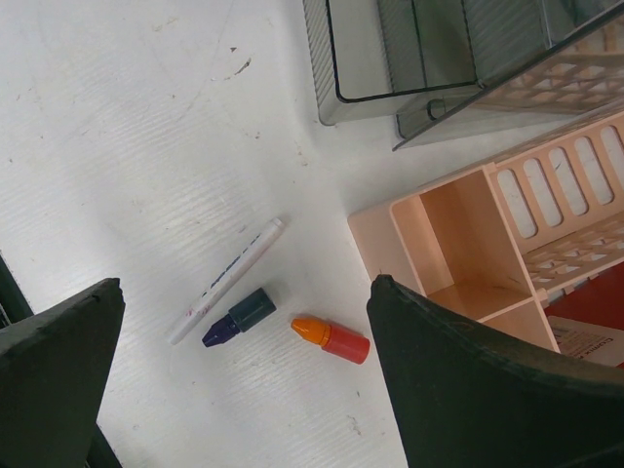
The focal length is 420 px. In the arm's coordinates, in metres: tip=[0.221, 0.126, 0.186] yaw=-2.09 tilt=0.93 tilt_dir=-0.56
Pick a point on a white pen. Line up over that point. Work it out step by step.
White pen: at (238, 267)
Going straight down, the gripper lands at: (238, 273)
Error right in the image ≈ 0.000 m
Error up in the image ≈ 0.004 m
Image right, in the arm's axes = (cos(yaw), sin(yaw)) = (cos(-2.09), sin(-2.09)) = (-0.496, -0.868)
Image up, in the arm's axes = (-sin(yaw), cos(yaw)) = (0.868, -0.496)
Move = error right × image right + error up × image up = 0.000 × (-0.496, -0.868) + 0.004 × (0.868, -0.496) = (0.003, -0.002) m
New position = tip + move = (0.221, 0.126) + (0.003, -0.002) = (0.224, 0.124) m
Length of the move = √(0.003² + (-0.002)²) = 0.004 m
Already lined up (within 0.02 m)? 0.004 < 0.02, so yes
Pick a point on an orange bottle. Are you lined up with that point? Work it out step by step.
Orange bottle: at (338, 340)
Going straight down, the gripper lands at: (238, 273)
Error right in the image ≈ 0.073 m
Error up in the image ≈ -0.049 m
Image right, in the arm's axes = (cos(yaw), sin(yaw)) = (cos(-2.09), sin(-2.09)) = (-0.496, -0.868)
Image up, in the arm's axes = (-sin(yaw), cos(yaw)) = (0.868, -0.496)
Move = error right × image right + error up × image up = 0.073 × (-0.496, -0.868) + (-0.049) × (0.868, -0.496) = (-0.079, -0.039) m
New position = tip + move = (0.221, 0.126) + (-0.079, -0.039) = (0.142, 0.087) m
Length of the move = √((-0.079)² + (-0.039)²) = 0.088 m
Lined up (within 0.02 m)? 0.088 ≥ 0.02, so no
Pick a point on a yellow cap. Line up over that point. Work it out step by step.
Yellow cap: at (313, 329)
Going straight down, the gripper lands at: (238, 273)
Error right in the image ≈ 0.055 m
Error up in the image ≈ -0.041 m
Image right, in the arm's axes = (cos(yaw), sin(yaw)) = (cos(-2.09), sin(-2.09)) = (-0.496, -0.868)
Image up, in the arm's axes = (-sin(yaw), cos(yaw)) = (0.868, -0.496)
Move = error right × image right + error up × image up = 0.055 × (-0.496, -0.868) + (-0.041) × (0.868, -0.496) = (-0.063, -0.027) m
New position = tip + move = (0.221, 0.126) + (-0.063, -0.027) = (0.158, 0.099) m
Length of the move = √((-0.063)² + (-0.027)²) = 0.069 m
Already lined up (within 0.02 m)? 0.069 ≥ 0.02, so no
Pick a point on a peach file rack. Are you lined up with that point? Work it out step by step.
Peach file rack: at (471, 214)
Going straight down, the gripper lands at: (238, 273)
Error right in the image ≈ 0.152 m
Error up in the image ≈ 0.038 m
Image right, in the arm's axes = (cos(yaw), sin(yaw)) = (cos(-2.09), sin(-2.09)) = (-0.496, -0.868)
Image up, in the arm's axes = (-sin(yaw), cos(yaw)) = (0.868, -0.496)
Move = error right × image right + error up × image up = 0.152 × (-0.496, -0.868) + 0.038 × (0.868, -0.496) = (-0.042, -0.151) m
New position = tip + move = (0.221, 0.126) + (-0.042, -0.151) = (0.179, -0.025) m
Length of the move = √((-0.042)² + (-0.151)²) = 0.157 m
Lined up (within 0.02 m)? 0.157 ≥ 0.02, so no
